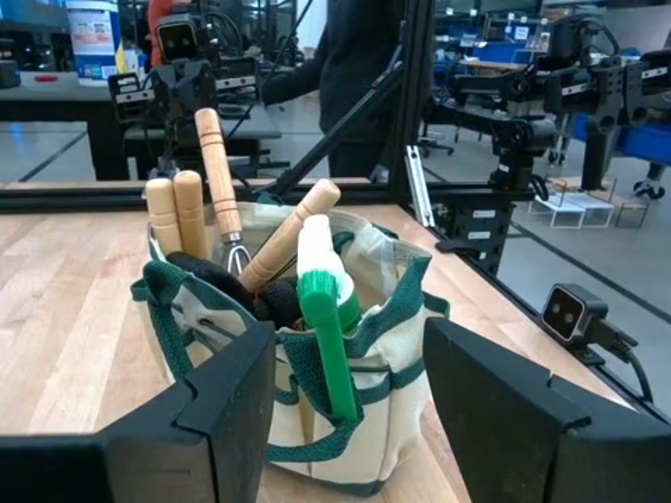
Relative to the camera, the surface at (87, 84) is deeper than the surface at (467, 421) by 96 centimetres.
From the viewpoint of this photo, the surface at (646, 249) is 321 centimetres away.
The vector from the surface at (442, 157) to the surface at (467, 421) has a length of 524 centimetres.
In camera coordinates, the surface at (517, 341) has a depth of 46 centimetres.
